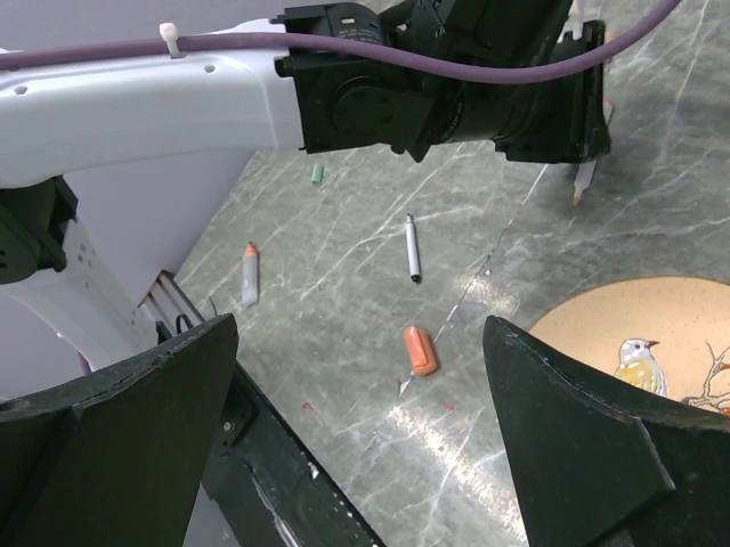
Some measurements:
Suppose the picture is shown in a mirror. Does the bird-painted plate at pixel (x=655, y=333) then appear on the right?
No.
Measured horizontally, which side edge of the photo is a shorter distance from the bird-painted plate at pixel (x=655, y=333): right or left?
Right.
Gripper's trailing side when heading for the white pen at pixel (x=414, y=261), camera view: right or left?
Left.
